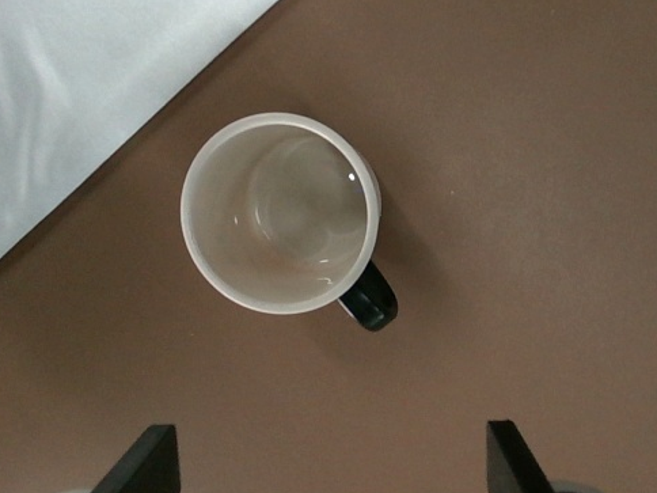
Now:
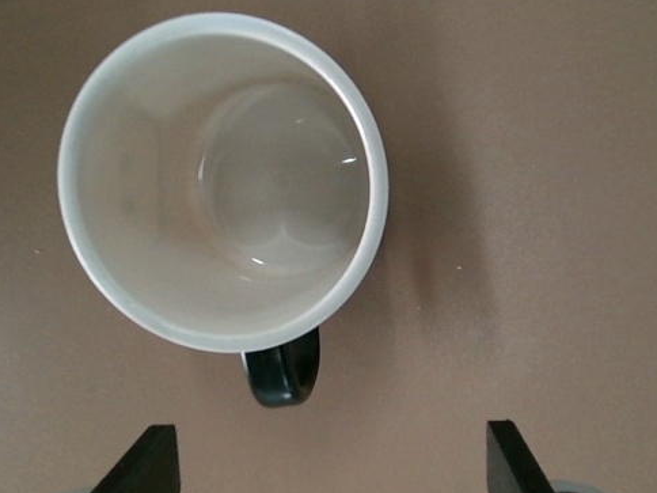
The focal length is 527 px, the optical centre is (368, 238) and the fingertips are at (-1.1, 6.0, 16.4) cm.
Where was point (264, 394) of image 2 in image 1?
[366, 322]
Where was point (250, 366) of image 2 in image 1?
[348, 306]
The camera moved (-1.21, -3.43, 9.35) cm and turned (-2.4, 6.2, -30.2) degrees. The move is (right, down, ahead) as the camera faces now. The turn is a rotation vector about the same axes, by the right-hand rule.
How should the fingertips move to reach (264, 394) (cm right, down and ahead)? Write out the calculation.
Same point in image 1: (366, 322)
Lens distortion: small
Corrected for the turn = (366, 322) rotated by (2.4, -6.2, 30.2) degrees = (275, 274)
Parallax in y = 274 - 394 = -120 px
Pixels from centre = 274 - 238 = 36 px
Depth = (focal length · move down - pixels from centre · move ahead) / parallax = (527 · (-3.43) - 36 · 9.35) / (-120) = (-1807.61 - 336.6) / (-120) = -2144.21 / (-120) = 17.9 cm
Right of the camera = (x - centre x) · depth / focal length = (264 - 368) · 17.9 / 527 = -3.5 cm
Down from the camera = (y - centre y) · depth / focal length = (394 - 238) · 17.9 / 527 = 5.3 cm
From the fingertips = (right, down, depth) - fingertips = (-3.5, 5.3, 17.9) - (-1.1, 6.0, 16.4) = (-2.4, -0.7, 1.5) cm
Between the fingers? no
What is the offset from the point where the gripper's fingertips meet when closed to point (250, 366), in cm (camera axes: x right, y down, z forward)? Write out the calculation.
Same point in image 1: (348, 306)
Lens distortion: small
Corrected for the turn = (348, 306) rotated by (2.4, -6.2, 30.2) degrees = (267, 251)
Parallax in y = 251 - 366 = -115 px
Pixels from centre = 251 - 238 = 13 px
Depth = (focal length · move down - pixels from centre · move ahead) / parallax = (527 · (-3.43) - 13 · 9.35) / (-115) = (-1807.61 - 121.55) / (-115) = -1929.16 / (-115) = 16.8 cm
Right of the camera = (x - centre x) · depth / focal length = (250 - 368) · 16.8 / 527 = -3.8 cm
Down from the camera = (y - centre y) · depth / focal length = (366 - 238) · 16.8 / 527 = 4.1 cm
From the fingertips = (right, down, depth) - fingertips = (-3.8, 4.1, 16.8) - (-1.1, 6.0, 16.4) = (-2.7, -1.9, 0.4) cm
Between the fingers? no
